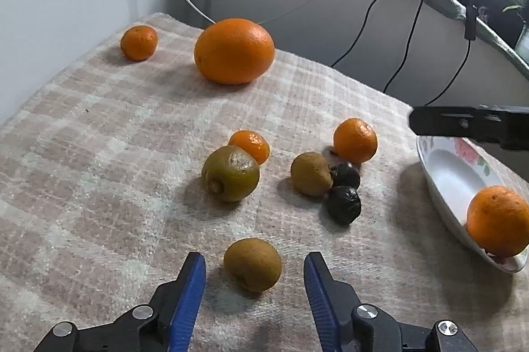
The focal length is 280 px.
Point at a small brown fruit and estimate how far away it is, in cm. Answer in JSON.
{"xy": [252, 264], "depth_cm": 12.1}
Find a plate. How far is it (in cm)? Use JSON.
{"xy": [449, 183], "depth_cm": 24.2}
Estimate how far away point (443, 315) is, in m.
0.14
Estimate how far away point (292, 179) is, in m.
0.18
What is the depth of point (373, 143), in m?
0.21
